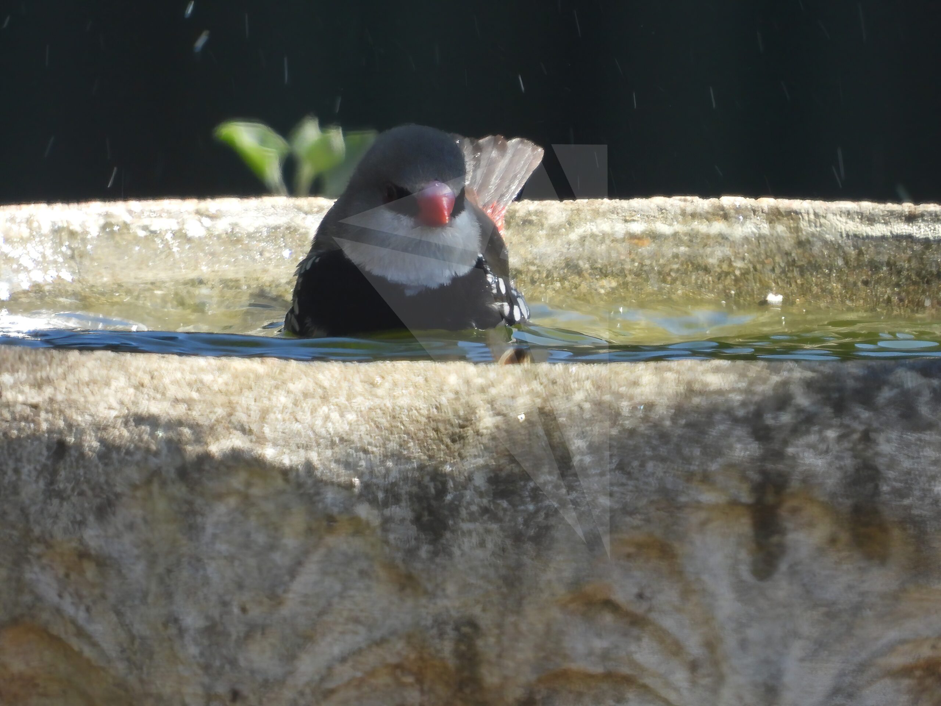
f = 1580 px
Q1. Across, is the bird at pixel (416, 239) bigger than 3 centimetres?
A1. Yes

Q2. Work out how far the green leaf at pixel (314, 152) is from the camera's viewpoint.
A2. 44.2 centimetres

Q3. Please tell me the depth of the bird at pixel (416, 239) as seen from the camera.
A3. 31.3 centimetres

